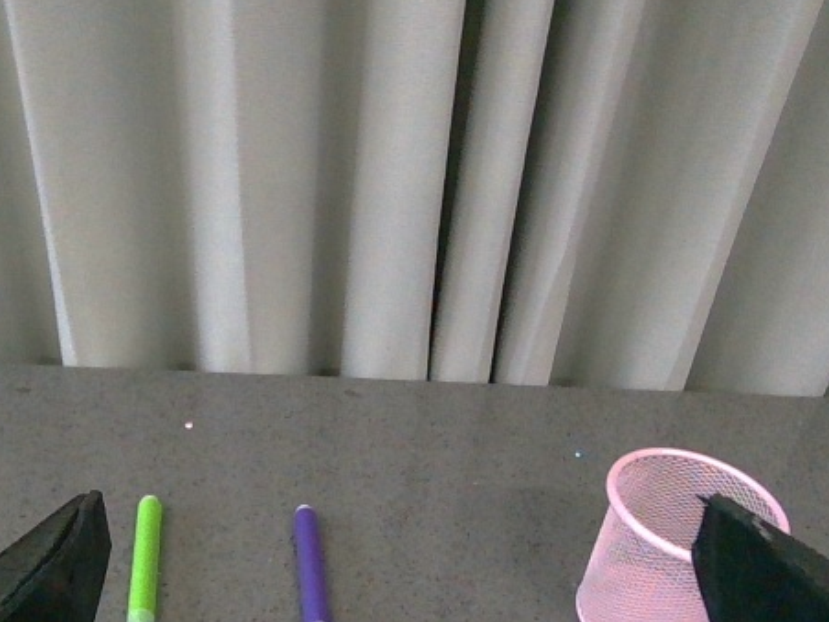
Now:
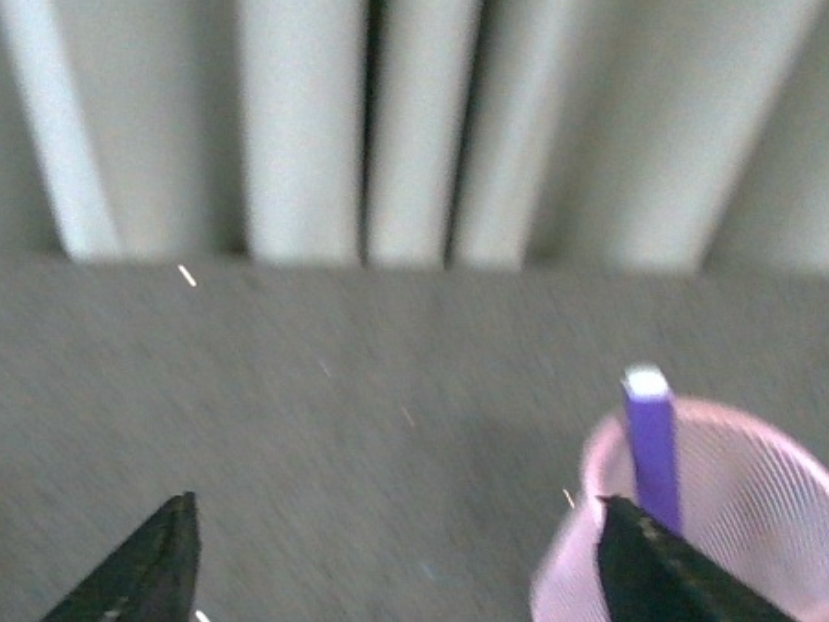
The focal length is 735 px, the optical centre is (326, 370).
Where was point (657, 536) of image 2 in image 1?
on the gripper
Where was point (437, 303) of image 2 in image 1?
[487, 407]
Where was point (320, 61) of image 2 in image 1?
[411, 233]
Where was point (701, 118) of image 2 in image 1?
[676, 276]
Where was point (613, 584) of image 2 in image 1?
on the gripper
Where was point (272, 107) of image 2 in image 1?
[374, 263]
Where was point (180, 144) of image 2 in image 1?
[303, 287]
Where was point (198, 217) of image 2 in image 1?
[308, 340]
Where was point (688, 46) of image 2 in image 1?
[662, 228]
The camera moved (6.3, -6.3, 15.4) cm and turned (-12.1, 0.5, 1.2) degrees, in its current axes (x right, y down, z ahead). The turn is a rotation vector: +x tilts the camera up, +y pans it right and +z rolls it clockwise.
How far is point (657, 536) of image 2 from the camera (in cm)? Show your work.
In image 1: it moves with the camera, so can't triangulate
Estimated depth ≈ 8.8 cm
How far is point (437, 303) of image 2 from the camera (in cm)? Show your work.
In image 1: (487, 407)
Lens distortion: small
Without the rotation = (487, 407) rotated by (12.1, -0.5, -1.2) degrees = (481, 247)
Shift in y = 247 − 303 = -56 px
Pixels from centre = 247 − 370 = -123 px
Depth = (focal length × move down − pixels from centre × move ahead) / shift = (735 × (-6.3) − (-123) × 15.4) / (-56) = (-4630.5 − (-1894.2)) / (-56) = -2736.3 / (-56) = 48.9 cm
